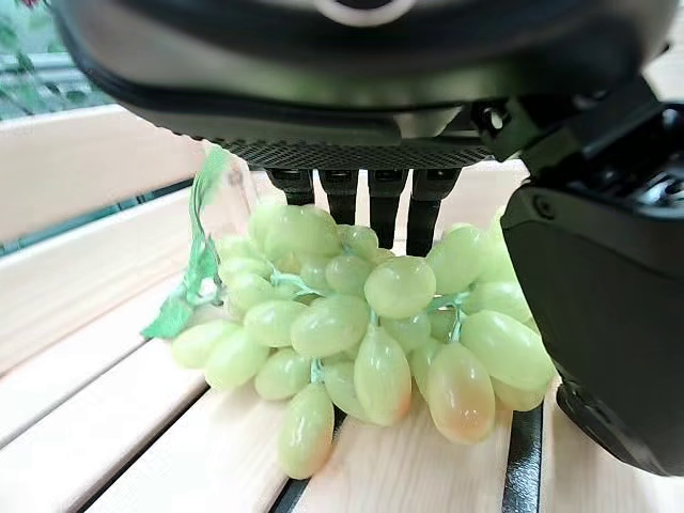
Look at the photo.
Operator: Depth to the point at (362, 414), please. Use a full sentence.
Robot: In camera coordinates, the point at (362, 414) has a depth of 12.3 centimeters.
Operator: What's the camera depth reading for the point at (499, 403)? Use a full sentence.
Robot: The distance from the camera to the point at (499, 403) is 11.8 centimeters.
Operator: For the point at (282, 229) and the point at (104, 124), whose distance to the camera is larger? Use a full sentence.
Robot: In terms of distance to the camera, between the point at (282, 229) and the point at (104, 124) the larger belongs to the point at (104, 124).
